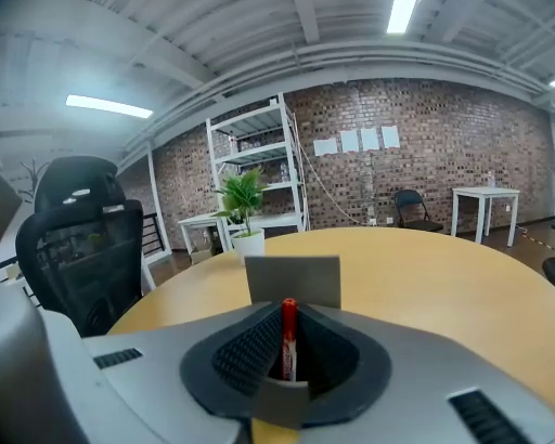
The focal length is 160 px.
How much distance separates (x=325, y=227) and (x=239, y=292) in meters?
2.006

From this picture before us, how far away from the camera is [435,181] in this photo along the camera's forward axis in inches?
62.92

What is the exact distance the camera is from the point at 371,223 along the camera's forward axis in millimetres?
1997

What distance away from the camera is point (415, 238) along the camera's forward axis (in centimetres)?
43.7

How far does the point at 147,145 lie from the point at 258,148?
297.7cm

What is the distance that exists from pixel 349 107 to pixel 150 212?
173.21 inches

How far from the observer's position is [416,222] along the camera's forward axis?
1.582m

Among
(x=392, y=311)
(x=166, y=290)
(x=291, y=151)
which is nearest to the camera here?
(x=392, y=311)

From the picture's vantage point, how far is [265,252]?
1.900 ft

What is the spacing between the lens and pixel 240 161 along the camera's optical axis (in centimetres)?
209.7

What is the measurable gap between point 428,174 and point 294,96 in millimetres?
2130

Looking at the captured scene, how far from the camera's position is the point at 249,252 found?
1.564 ft

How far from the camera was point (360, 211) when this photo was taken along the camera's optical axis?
2017mm

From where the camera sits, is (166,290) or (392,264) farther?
(166,290)

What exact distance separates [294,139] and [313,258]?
226.2cm

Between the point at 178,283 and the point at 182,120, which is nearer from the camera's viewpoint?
the point at 178,283

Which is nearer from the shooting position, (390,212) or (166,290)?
(166,290)

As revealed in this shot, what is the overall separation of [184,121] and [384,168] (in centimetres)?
339.7

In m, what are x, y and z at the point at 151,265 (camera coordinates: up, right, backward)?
(-0.851, -2.512, -2.777)

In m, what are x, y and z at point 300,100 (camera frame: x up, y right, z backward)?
(1.693, 0.296, -1.950)

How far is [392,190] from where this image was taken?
5.984 feet

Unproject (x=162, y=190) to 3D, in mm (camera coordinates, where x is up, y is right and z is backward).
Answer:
(683, -2468, -3112)

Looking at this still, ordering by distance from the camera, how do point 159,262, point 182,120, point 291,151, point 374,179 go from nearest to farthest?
point 291,151
point 374,179
point 182,120
point 159,262
